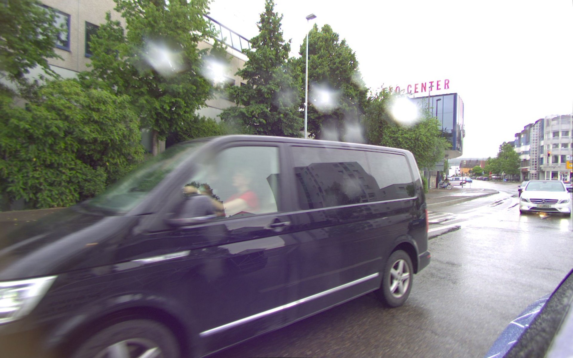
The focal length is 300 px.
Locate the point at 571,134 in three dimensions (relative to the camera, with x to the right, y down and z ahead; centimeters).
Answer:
(7239, -989, 7428)

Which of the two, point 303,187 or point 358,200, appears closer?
point 303,187

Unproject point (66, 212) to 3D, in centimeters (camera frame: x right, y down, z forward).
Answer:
(-168, 28, 229)

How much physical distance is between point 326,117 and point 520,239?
71.6 feet

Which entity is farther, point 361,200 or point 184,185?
point 361,200

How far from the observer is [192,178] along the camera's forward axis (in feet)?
7.01

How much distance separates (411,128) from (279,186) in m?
29.9

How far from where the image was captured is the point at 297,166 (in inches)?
106

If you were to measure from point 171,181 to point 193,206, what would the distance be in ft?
5.72

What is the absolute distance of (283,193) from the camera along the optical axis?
8.48ft

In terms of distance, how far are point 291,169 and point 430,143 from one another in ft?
85.4

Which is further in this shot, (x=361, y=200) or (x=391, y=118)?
(x=391, y=118)

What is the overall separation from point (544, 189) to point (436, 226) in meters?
8.32

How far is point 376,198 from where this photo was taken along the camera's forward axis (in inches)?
135

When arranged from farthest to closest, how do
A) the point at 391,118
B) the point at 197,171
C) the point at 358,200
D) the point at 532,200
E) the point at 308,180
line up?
the point at 391,118, the point at 532,200, the point at 358,200, the point at 308,180, the point at 197,171

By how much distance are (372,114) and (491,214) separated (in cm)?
1800

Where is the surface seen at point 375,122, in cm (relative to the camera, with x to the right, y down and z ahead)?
(1020, -568, 3264)

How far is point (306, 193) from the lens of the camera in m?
2.73

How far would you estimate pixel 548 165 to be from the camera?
260 ft

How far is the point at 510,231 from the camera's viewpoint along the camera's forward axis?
8.66m

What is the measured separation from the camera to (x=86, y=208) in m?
2.29

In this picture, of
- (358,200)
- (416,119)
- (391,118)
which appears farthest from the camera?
(391,118)

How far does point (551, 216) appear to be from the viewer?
41.7 ft
